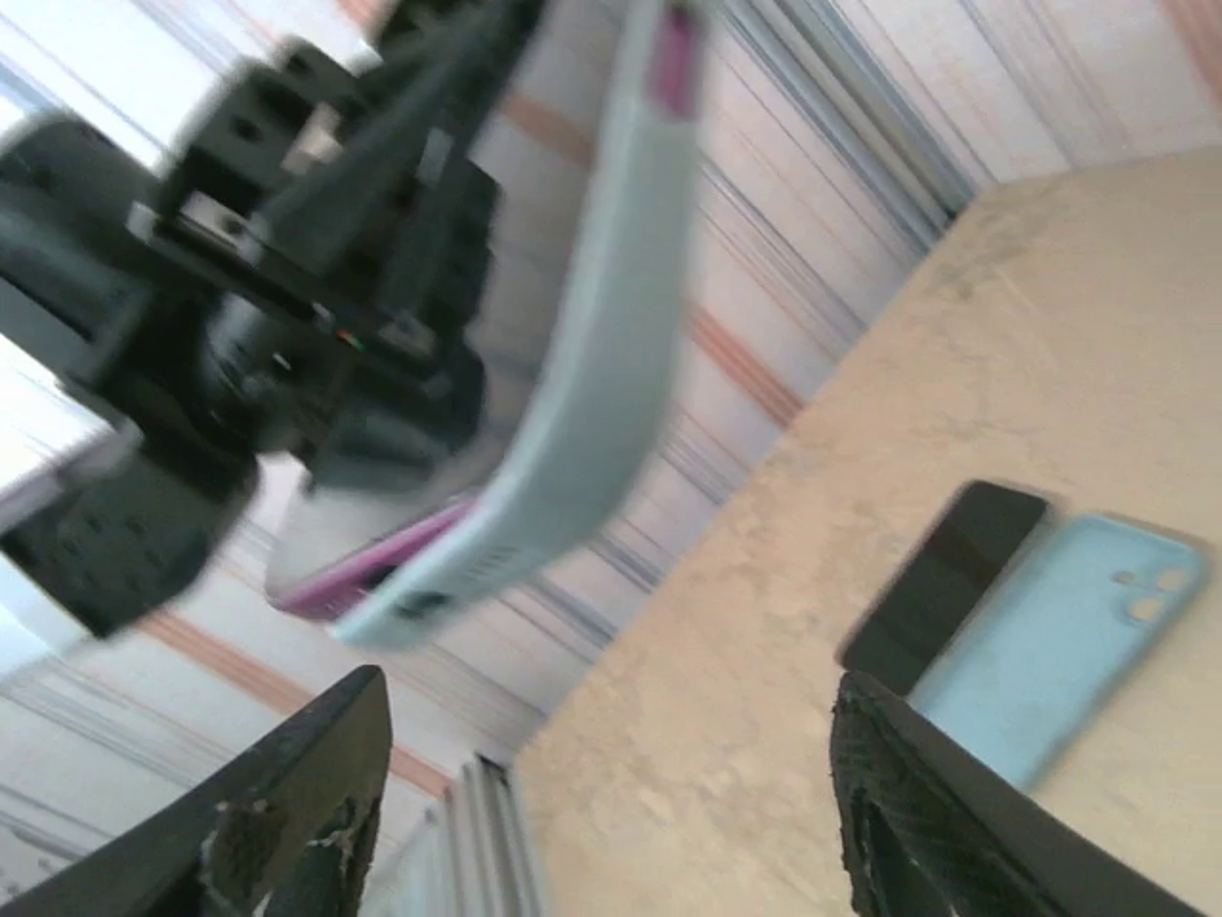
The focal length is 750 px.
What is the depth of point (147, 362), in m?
0.253
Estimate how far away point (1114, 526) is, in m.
0.385
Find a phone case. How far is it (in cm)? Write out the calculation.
Location: (1028, 669)
Edges: (1002, 584), (1117, 682)
Apparent size = √((1117 − 1002)² + (682 − 584)²) = 151 px
Actual size ≈ 7.7 cm
Depth = focal length × actual size ÷ apparent size = 750 × 7.7 ÷ 151 = 38.2 cm
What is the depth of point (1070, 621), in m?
0.371
